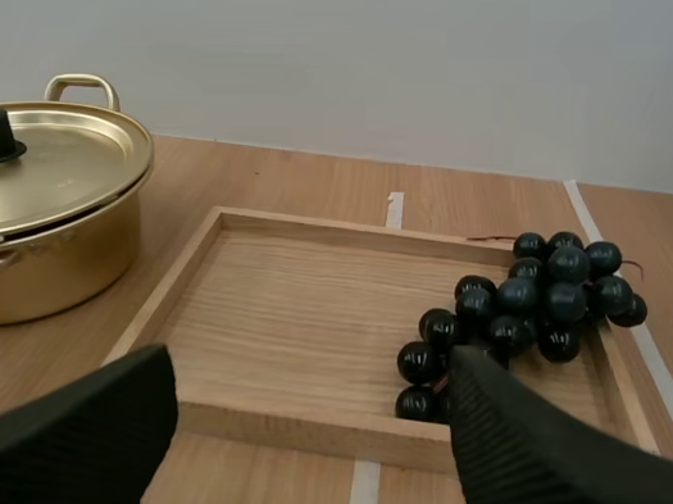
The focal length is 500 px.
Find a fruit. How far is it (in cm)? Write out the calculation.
Pixel: (418, 361)
Opposite edges: (409, 343), (427, 381)
Size in the image = sqrt((427 - 409)**2 + (381 - 343)**2) = 42 px
Real size ~ 2.0 cm
Depth = focal length * real size / size in the image = 500 * 2.0 / 42 = 23.8 cm
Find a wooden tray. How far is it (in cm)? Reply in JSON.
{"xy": [283, 316], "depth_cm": 29.7}
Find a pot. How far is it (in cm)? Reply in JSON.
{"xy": [50, 169], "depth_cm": 28.6}
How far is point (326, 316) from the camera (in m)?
0.299
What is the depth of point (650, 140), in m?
0.453
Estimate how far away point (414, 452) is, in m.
0.226
